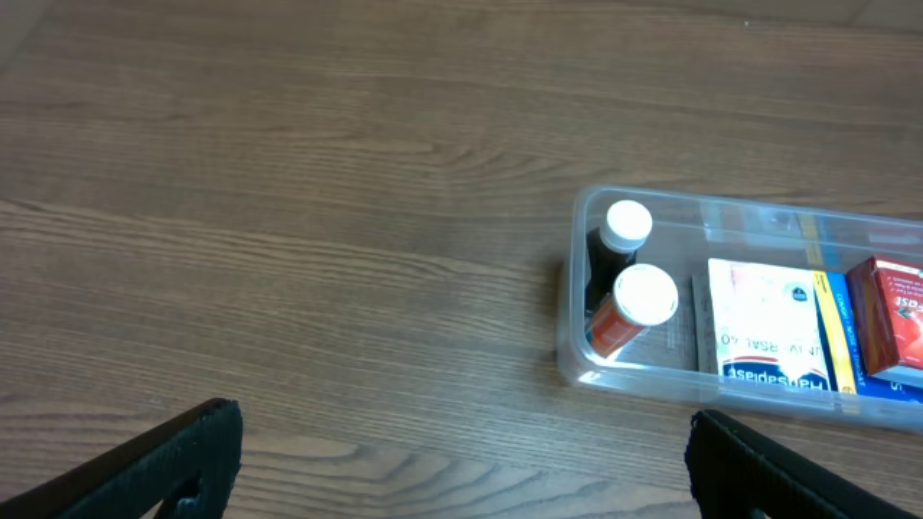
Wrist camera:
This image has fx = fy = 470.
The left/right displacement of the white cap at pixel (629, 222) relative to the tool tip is 4 in right.
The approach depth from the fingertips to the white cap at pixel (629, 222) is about 8 in.
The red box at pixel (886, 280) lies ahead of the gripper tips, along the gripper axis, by 9 in.
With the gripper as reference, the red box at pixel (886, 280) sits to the right.
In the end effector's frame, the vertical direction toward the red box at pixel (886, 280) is down.
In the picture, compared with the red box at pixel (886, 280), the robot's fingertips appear lower.
